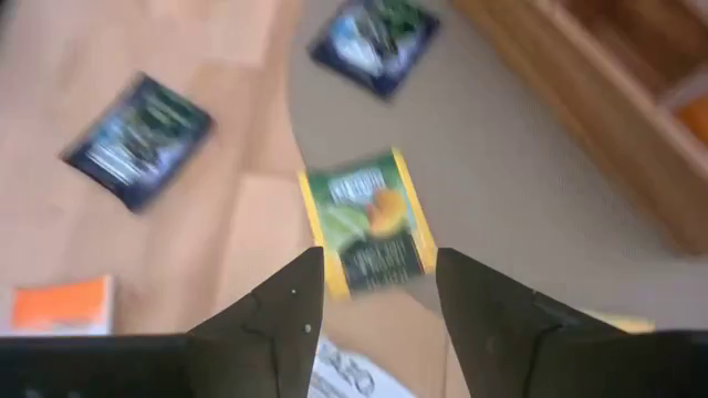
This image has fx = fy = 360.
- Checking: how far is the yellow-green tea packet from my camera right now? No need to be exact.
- 8 inches
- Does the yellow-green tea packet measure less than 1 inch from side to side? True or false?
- false
